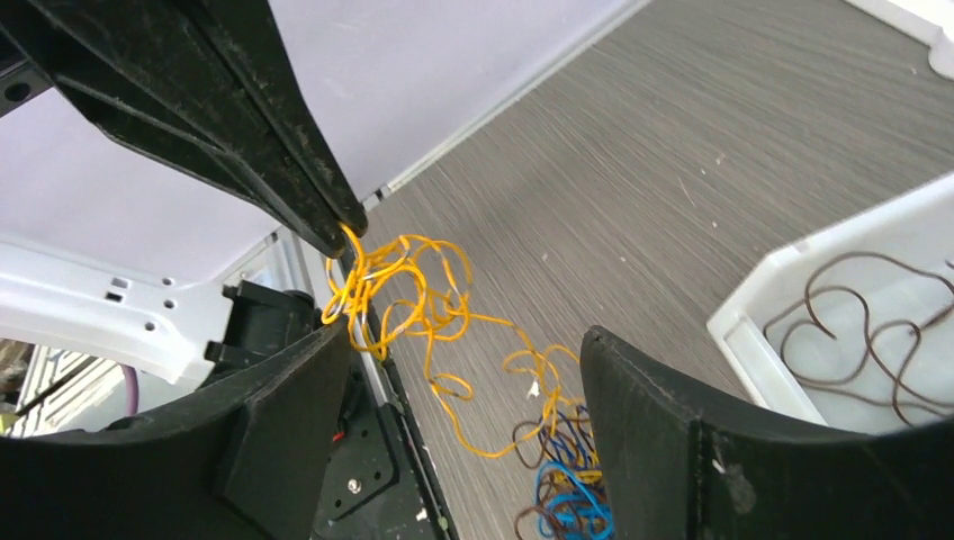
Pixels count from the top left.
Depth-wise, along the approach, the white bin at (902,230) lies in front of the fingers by 10 cm.
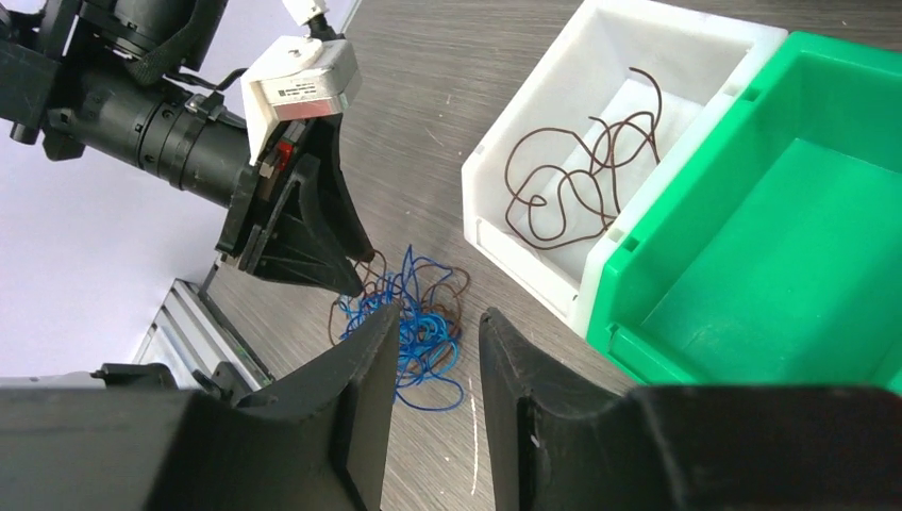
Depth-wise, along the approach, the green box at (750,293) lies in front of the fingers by 7 cm.
